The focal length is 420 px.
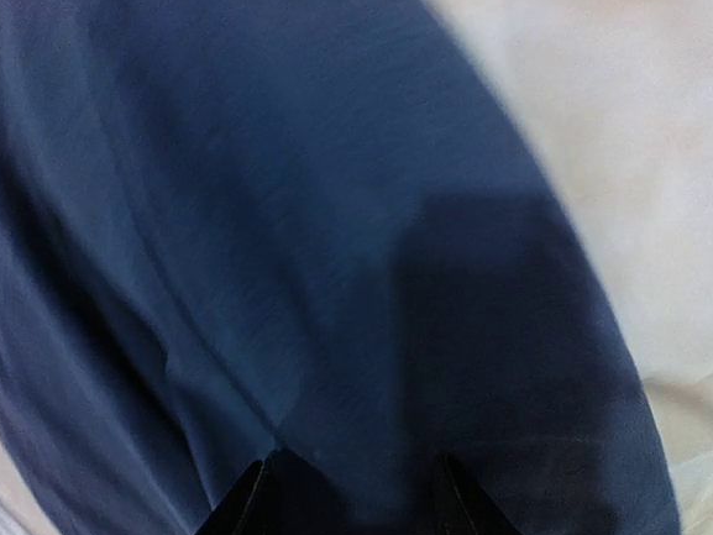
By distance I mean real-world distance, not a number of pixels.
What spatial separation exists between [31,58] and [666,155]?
7.87 inches

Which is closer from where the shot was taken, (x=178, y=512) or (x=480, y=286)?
(x=480, y=286)

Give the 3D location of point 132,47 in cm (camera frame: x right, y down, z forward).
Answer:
(-6.4, -6.3, 9.8)

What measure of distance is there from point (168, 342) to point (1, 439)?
144 mm

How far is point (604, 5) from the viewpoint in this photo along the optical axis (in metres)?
0.07

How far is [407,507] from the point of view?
10.0cm

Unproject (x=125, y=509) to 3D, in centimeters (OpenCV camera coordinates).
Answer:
(-8.8, 9.4, 12.7)

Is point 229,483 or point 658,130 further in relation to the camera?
point 229,483

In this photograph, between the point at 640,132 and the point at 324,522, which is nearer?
the point at 640,132

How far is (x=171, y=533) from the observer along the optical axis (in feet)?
0.40

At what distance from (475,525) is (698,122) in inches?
3.97

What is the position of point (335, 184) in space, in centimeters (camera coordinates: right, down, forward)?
(-0.5, -1.8, 9.2)

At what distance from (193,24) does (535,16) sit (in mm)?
86

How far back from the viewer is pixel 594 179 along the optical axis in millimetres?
82

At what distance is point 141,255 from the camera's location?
0.11m

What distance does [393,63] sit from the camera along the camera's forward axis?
8.5 centimetres

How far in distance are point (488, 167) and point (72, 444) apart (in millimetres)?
172

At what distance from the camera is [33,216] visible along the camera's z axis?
0.12 meters

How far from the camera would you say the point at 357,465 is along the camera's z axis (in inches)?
3.91

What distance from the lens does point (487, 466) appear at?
95mm

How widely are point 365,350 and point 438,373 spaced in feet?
0.06
